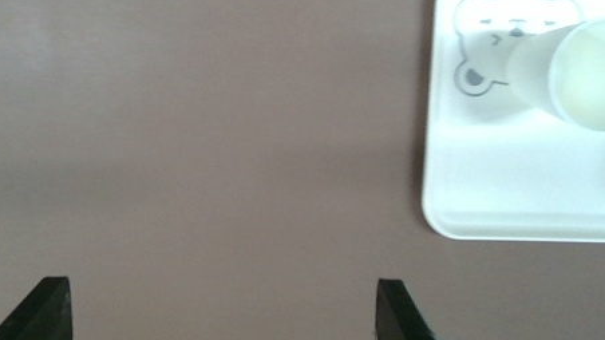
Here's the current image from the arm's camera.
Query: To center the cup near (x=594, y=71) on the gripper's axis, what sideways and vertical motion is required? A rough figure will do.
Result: 26 centimeters right, then 7 centimeters up
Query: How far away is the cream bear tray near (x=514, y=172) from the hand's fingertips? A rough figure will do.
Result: About 34 centimeters
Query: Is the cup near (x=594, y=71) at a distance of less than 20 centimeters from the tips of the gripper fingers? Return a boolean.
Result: False
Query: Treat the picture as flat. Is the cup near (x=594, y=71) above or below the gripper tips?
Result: Above
